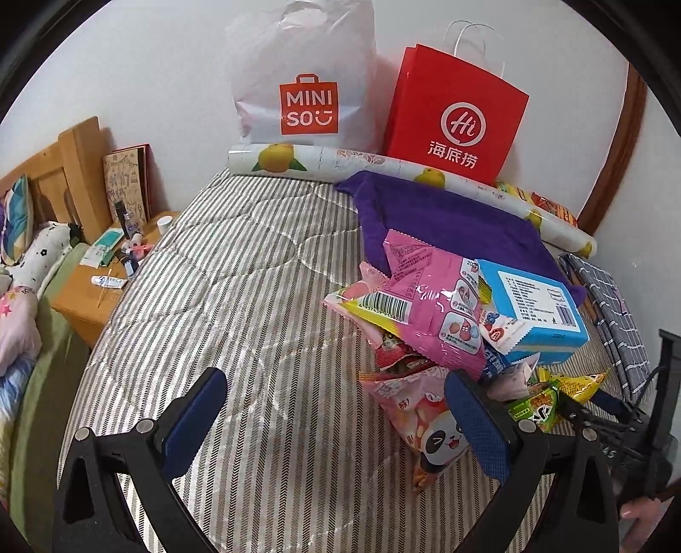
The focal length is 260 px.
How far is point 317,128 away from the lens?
34.3cm

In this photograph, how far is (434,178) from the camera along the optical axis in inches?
14.54

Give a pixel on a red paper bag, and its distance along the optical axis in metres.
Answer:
(456,115), 0.326 metres

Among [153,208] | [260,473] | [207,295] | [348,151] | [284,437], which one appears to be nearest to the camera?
[260,473]

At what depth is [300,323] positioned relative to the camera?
21.9 cm

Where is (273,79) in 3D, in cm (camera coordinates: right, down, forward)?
(-9.4, -32.4, 28.5)

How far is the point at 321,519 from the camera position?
120 millimetres

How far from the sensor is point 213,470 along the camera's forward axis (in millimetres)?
128

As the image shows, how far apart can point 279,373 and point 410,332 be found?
99mm

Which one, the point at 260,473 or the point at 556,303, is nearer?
the point at 260,473

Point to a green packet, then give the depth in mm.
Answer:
(536, 409), 141 mm

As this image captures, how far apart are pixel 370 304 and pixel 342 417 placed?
82 millimetres

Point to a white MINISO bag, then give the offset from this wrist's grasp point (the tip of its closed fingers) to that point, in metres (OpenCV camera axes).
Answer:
[307,85], offset (-0.043, -0.344, 0.161)

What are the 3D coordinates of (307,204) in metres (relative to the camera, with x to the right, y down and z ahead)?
(-0.041, -0.127, 0.347)

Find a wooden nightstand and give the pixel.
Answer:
[90, 294]

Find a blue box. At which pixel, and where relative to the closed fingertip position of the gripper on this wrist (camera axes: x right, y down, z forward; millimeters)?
(536, 306), offset (190, -24, 64)

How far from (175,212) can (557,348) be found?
82.9cm

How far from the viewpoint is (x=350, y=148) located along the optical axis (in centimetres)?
37.4

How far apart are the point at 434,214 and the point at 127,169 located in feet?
2.324

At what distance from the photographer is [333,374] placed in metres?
0.192

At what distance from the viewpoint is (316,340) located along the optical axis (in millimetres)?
211

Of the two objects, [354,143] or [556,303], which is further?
[354,143]

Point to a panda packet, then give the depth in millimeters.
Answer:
(426, 426), 129 millimeters
